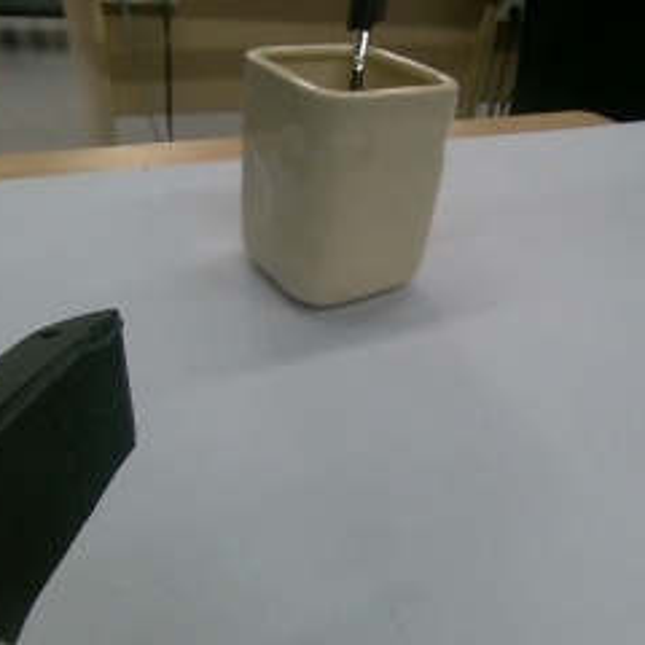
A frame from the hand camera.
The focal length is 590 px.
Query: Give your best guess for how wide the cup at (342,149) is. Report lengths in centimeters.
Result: Something like 9.6 cm.
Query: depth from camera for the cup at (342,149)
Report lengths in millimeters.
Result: Around 239 mm.
